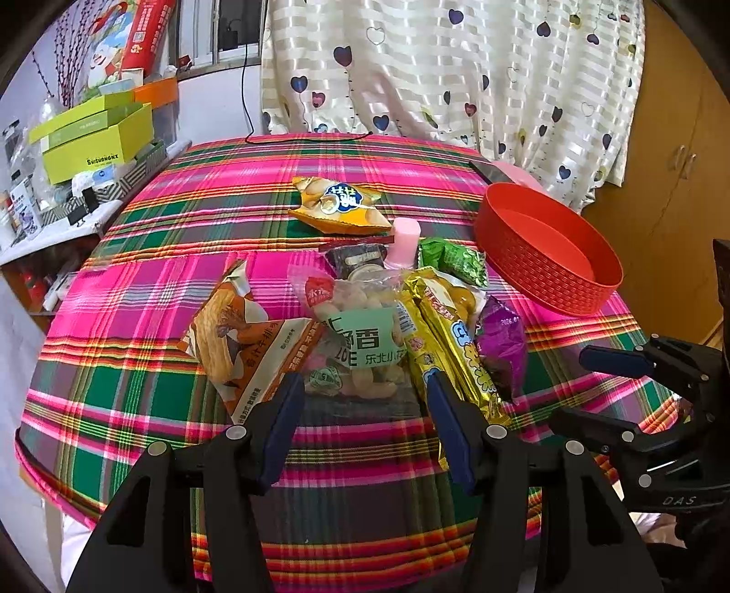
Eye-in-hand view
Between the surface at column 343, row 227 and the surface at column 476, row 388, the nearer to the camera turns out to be the surface at column 476, row 388.
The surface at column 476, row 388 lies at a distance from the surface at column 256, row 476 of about 145 millimetres.
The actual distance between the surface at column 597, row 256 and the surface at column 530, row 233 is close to 117 millimetres.
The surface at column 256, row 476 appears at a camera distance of 63 millimetres.
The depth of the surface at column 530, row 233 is 352 millimetres.
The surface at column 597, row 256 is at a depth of 304 millimetres.
